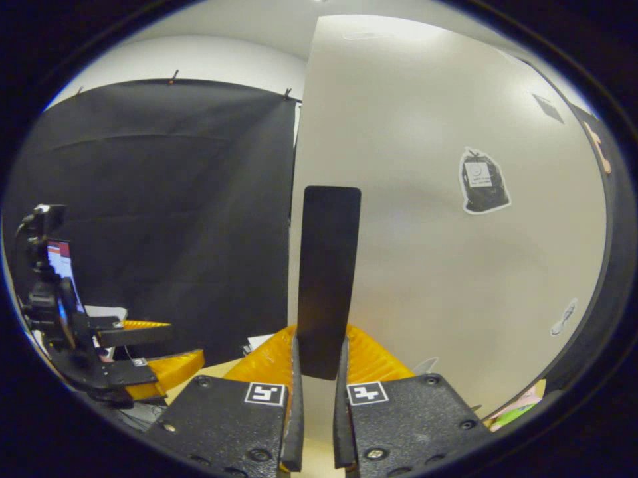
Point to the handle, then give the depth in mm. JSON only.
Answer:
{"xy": [327, 279], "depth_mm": 125}

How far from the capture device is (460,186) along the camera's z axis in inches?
4.75

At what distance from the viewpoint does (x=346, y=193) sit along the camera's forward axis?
11.8 cm

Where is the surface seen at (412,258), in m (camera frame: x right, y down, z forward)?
(0.064, 0.015, 0.136)

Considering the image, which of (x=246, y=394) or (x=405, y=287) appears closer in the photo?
(x=246, y=394)

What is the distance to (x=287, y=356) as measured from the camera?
0.10m

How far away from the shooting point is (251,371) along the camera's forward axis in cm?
8.6

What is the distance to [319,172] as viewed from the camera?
0.16m

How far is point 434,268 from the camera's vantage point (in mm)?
130

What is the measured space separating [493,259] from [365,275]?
0.316 ft

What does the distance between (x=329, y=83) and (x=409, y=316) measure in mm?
247

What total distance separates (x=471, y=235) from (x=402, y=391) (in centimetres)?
11.7

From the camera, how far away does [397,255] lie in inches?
5.50

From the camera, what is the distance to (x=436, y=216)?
0.13m

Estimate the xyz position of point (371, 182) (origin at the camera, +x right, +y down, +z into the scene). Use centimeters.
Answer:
(3.8, -4.7, 14.6)

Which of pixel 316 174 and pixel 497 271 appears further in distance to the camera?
pixel 316 174

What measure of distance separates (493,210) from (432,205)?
0.05m

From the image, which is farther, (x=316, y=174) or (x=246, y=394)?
(x=316, y=174)
